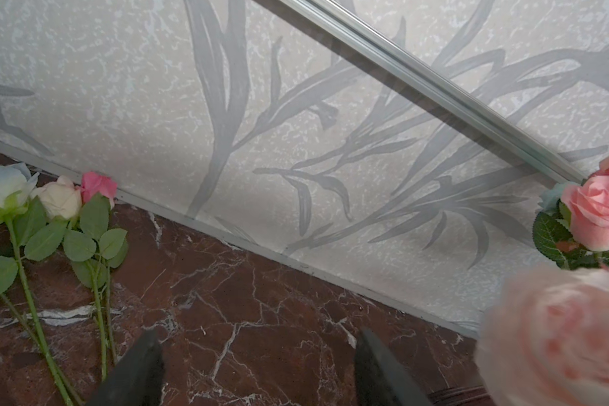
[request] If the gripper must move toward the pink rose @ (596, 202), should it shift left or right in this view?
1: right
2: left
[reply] 1
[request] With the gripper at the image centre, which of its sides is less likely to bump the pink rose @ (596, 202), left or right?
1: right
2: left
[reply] 2
